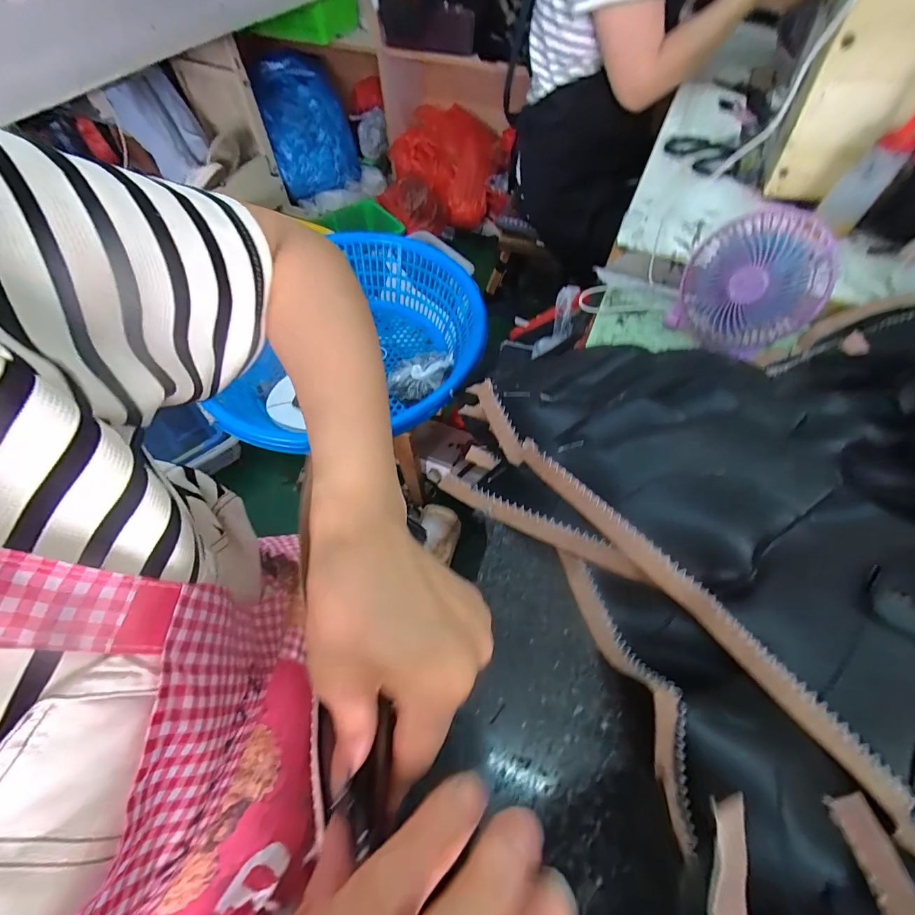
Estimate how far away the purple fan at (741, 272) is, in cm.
43.5
